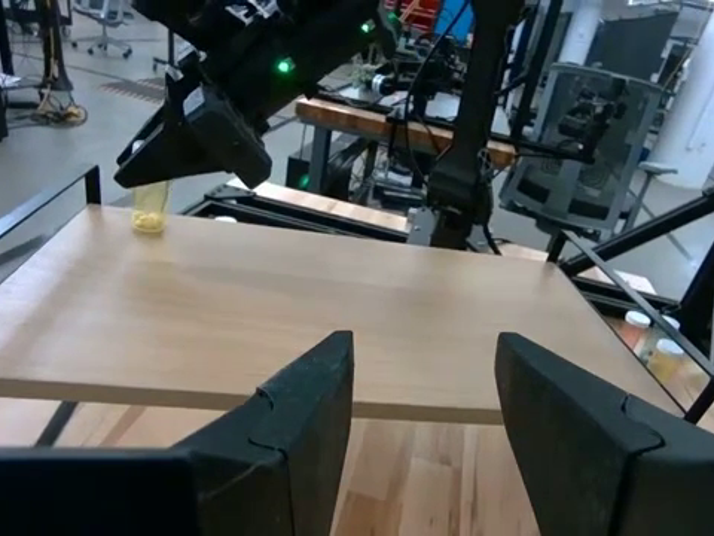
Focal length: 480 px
The distance from the camera to the yellow medicine bottle at [148, 216] is 35.9 centimetres.
In the comparison between the point at [695, 307] and the shelf board at [134, 276], the closer to the camera is the shelf board at [134, 276].
The picture puts the point at [439, 204] at a depth of 67.3 centimetres.
Seen from the camera, of the point at [383, 142] and the point at [353, 462] the further one is the point at [383, 142].
Seen from the camera, the point at [320, 176] lies at a depth of 184.0 centimetres.
Seen from the camera, the point at [182, 352] lies at a depth of 25.8 centimetres.
The point at [133, 58] appears at a camera distance of 565.9 centimetres.
